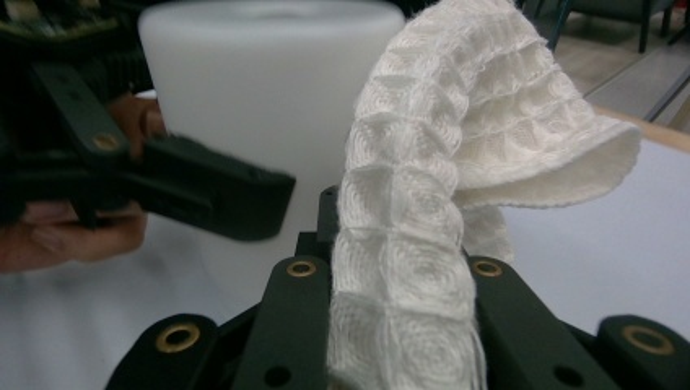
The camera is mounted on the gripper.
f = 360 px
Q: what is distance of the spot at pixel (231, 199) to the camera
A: Its depth is about 10.0cm.
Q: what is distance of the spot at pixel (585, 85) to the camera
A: Its depth is about 209.2cm.
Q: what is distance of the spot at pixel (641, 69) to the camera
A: Its depth is about 227.2cm.
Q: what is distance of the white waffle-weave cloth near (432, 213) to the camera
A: Its depth is about 6.8cm.
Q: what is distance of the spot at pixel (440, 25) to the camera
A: Its depth is about 9.1cm.
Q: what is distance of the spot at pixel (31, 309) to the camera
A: Its depth is about 20.3cm.
